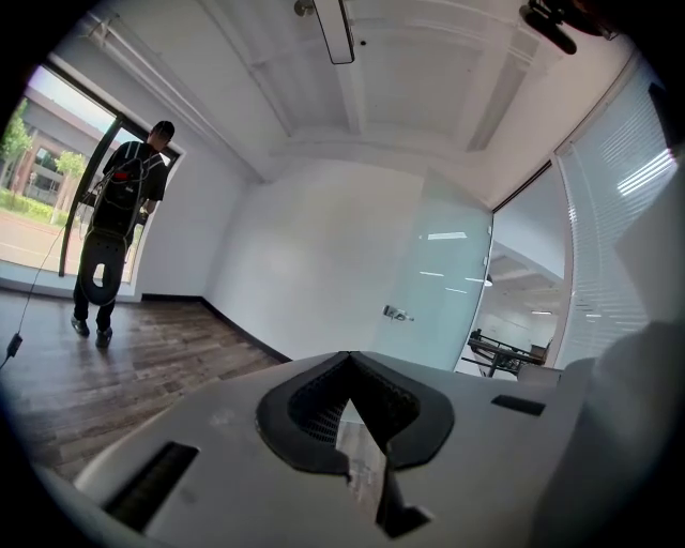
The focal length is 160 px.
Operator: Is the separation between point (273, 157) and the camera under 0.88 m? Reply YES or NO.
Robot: NO
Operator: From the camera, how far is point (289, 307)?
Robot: about 1.65 m
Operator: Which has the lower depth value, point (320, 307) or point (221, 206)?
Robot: point (320, 307)
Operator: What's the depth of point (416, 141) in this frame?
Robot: about 1.79 m
